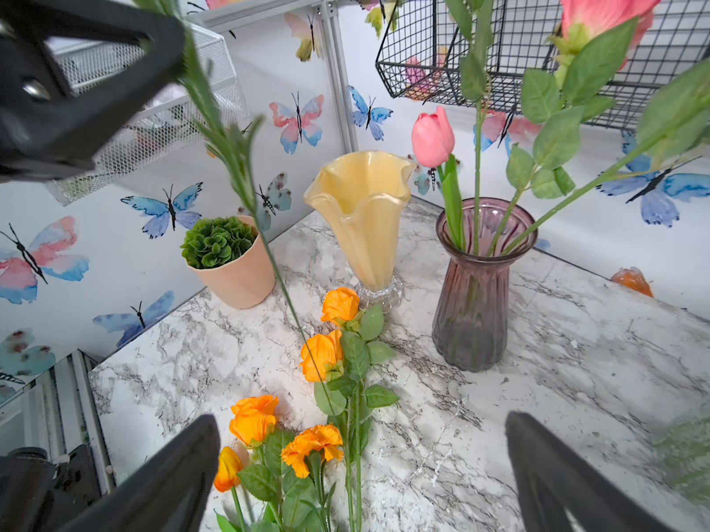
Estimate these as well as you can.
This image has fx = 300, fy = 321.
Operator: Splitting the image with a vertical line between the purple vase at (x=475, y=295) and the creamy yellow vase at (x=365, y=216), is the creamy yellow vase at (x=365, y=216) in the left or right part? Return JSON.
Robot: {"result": "left"}
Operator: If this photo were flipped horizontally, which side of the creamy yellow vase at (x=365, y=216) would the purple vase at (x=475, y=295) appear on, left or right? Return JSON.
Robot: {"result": "left"}
